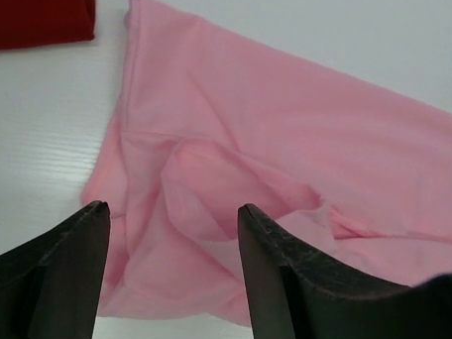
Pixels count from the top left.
(1) Are my finger tips less than 500 millimetres off from the pink cloth @ (381, 178)? True or false?
Solution: True.
